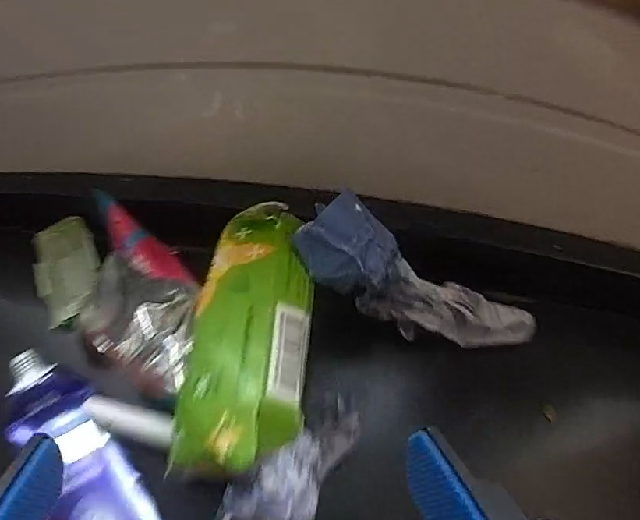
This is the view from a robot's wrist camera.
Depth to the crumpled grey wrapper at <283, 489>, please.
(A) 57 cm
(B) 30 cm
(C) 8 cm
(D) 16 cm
(D) 16 cm
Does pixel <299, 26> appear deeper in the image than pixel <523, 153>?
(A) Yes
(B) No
(B) No
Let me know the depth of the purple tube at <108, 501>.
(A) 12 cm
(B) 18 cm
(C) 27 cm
(B) 18 cm
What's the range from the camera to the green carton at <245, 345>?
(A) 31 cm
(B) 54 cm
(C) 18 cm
(C) 18 cm
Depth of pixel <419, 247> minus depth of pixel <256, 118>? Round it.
3 cm
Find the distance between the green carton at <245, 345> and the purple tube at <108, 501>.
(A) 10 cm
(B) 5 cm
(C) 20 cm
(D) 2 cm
(A) 10 cm
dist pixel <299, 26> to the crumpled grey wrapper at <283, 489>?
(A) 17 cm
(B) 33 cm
(A) 17 cm
